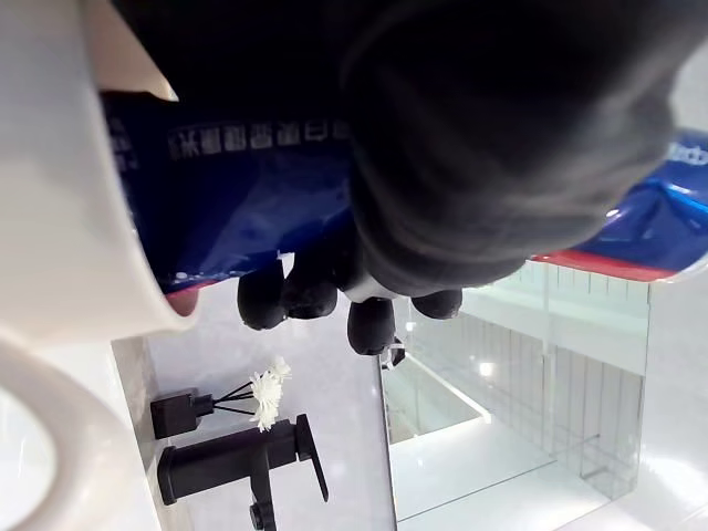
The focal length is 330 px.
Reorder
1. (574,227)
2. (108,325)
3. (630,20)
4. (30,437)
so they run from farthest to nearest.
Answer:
(30,437) → (108,325) → (574,227) → (630,20)

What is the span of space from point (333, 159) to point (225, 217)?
0.03 m

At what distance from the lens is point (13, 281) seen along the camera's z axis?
2.67 inches

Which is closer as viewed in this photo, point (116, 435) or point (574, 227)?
point (574, 227)

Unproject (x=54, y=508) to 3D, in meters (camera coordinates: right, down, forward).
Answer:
(-0.225, 0.168, 0.236)

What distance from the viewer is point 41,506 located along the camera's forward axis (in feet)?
0.76

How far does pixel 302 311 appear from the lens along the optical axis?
0.10 m

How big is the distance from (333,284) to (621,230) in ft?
0.25

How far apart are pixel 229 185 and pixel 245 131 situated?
1.4cm

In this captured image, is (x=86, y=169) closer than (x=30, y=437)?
Yes

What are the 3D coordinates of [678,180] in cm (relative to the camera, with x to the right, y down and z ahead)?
(7.6, -2.3, 8.0)

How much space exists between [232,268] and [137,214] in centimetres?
2.6

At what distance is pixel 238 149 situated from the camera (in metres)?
0.08

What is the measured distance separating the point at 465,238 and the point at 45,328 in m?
0.09

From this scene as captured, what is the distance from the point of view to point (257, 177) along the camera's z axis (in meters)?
0.08

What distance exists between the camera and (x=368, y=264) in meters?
0.08

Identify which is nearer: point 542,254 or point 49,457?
point 542,254

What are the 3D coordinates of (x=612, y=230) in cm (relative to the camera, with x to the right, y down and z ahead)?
(6.1, -1.1, 8.3)

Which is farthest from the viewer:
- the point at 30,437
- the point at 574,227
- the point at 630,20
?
the point at 30,437

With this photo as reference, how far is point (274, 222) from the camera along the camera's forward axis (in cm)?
9.1

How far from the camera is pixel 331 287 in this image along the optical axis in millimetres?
101

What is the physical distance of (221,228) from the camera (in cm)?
8.7
